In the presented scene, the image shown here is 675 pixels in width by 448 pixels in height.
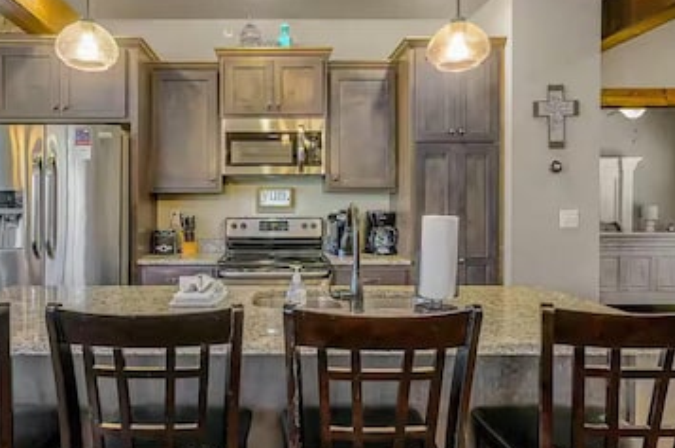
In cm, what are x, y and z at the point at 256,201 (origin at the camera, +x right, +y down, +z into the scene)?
(-63, -17, 492)

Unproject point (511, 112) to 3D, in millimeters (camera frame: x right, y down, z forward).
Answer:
(1096, -716, 4287)

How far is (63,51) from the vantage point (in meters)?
2.71

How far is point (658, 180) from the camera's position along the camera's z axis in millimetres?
7715

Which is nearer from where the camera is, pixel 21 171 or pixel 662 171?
pixel 21 171

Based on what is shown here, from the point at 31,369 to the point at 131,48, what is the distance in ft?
9.15

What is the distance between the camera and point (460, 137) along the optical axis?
14.3 feet

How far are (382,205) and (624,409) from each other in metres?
2.89

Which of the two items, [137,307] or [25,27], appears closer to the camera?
[137,307]

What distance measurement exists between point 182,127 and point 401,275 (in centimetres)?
182

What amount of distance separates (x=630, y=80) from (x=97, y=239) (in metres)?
4.20

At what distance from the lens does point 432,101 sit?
4.35 metres

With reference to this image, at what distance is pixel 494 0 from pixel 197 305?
3299 mm

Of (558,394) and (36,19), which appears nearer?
(558,394)

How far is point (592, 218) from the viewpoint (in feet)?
14.3

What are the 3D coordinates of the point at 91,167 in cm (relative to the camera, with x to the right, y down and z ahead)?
(-153, -35, 393)

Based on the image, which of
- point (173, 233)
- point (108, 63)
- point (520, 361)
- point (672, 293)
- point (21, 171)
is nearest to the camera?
point (520, 361)

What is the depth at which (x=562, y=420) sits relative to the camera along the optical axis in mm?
1953

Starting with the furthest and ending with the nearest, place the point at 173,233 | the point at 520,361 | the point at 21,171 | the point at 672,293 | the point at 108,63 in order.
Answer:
the point at 672,293 > the point at 173,233 > the point at 21,171 > the point at 108,63 > the point at 520,361

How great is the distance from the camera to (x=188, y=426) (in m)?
1.62

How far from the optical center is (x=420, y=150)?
14.3 feet

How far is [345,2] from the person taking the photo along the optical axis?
4.58m

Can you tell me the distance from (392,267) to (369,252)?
0.42 metres
